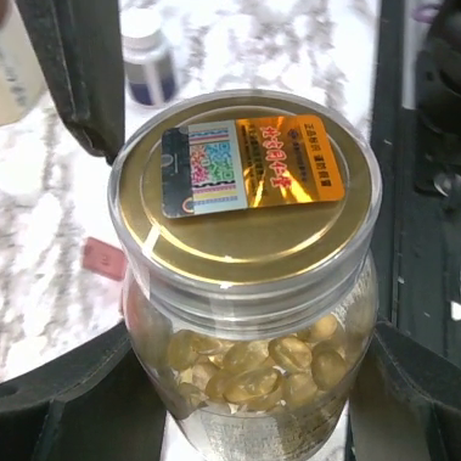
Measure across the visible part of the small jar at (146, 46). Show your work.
Actual size ≈ 9.1 cm
Edges: (142, 9), (154, 105)
Apparent size = √((154 − 142)² + (105 − 9)²) = 97 px
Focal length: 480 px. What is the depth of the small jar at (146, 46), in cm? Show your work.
Depth = focal length × actual size / apparent size = 480 × 9.1 / 97 = 45.0 cm
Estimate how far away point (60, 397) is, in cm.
7.3
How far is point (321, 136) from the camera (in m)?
0.072
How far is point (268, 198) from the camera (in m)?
0.064
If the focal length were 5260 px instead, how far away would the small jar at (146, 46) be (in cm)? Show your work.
Depth = focal length × actual size / apparent size = 5260 × 9.1 / 97 = 493.5 cm
